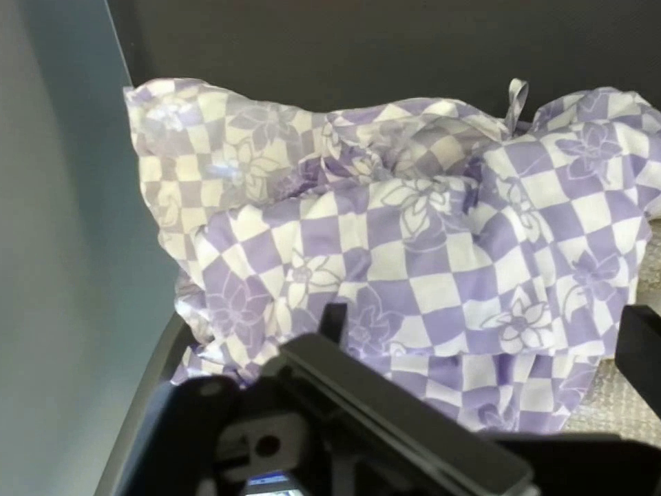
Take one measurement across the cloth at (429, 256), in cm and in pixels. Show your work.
Actual span ~ 22.9 cm
Endpoints: (171, 255), (642, 257)
Span in pixels = sqrt((642 - 171)**2 + (257 - 255)**2) = 471 px
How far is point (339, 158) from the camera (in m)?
0.221
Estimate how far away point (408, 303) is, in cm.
18.0
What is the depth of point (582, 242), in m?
0.193
